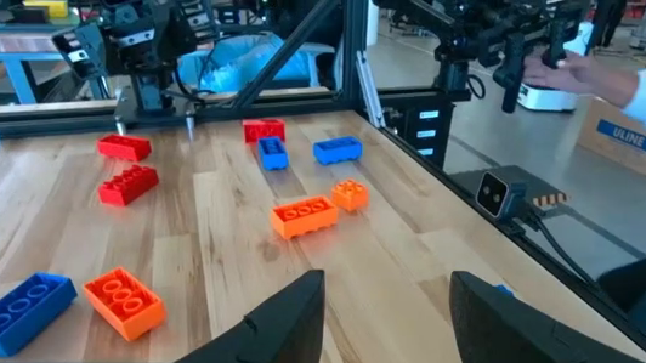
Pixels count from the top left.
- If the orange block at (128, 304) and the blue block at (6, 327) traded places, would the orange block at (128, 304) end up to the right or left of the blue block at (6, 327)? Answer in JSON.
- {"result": "left"}
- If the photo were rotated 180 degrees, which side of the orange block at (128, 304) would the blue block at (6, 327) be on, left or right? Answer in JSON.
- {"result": "right"}
